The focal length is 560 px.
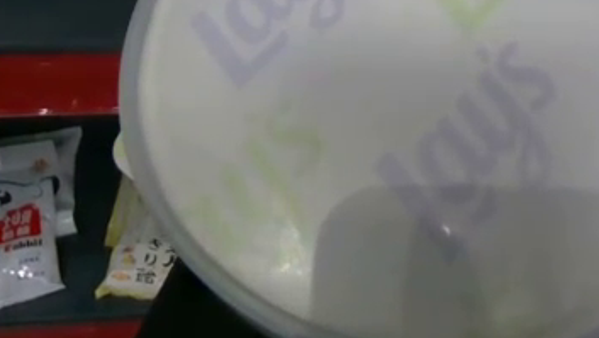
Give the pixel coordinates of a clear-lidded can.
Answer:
(416, 95)

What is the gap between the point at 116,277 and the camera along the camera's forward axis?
66.3 centimetres

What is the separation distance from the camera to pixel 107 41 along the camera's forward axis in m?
0.336

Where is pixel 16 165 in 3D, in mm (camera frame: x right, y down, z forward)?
(-358, -5, 724)

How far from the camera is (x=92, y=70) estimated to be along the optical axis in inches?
12.93

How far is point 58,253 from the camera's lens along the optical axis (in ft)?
2.294

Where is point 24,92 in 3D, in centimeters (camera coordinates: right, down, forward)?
(-16.1, -4.5, 33.3)

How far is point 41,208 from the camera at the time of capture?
695 mm

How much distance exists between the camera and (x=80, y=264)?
27.25 inches

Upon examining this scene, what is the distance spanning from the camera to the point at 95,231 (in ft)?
2.351

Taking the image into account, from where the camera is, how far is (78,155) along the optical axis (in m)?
0.777
